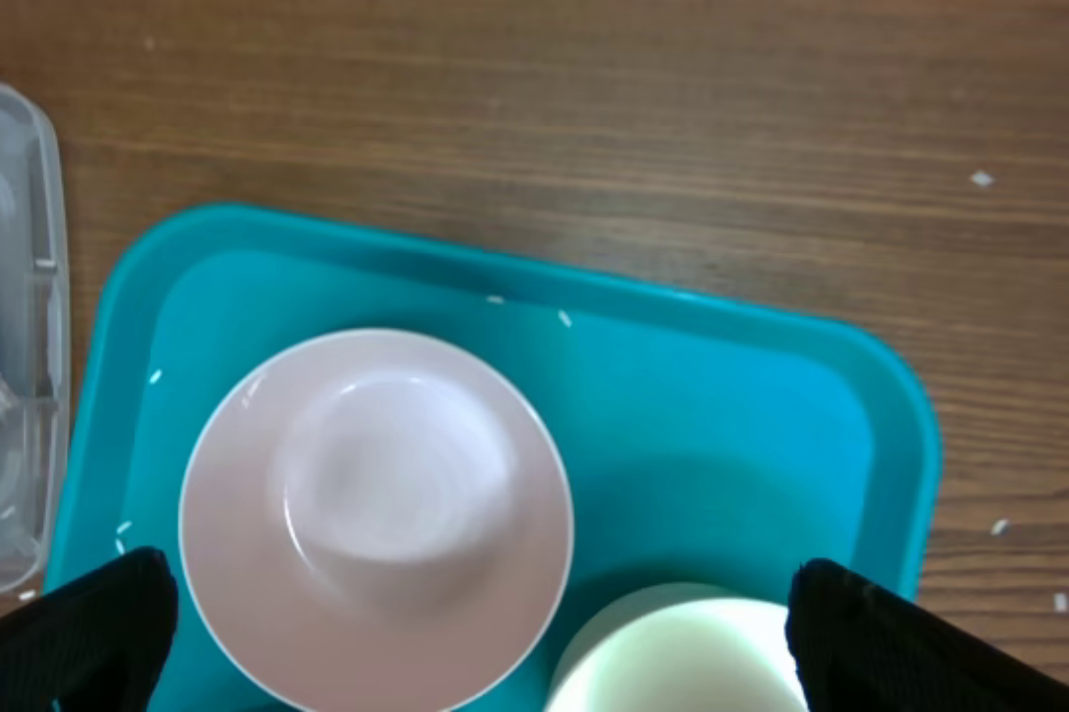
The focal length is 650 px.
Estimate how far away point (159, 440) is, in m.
0.245
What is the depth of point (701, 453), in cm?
24.1
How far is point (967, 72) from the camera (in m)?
0.239
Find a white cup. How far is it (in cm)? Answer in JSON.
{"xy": [681, 653], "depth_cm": 19.2}
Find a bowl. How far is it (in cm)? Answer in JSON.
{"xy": [377, 517], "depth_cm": 23.6}
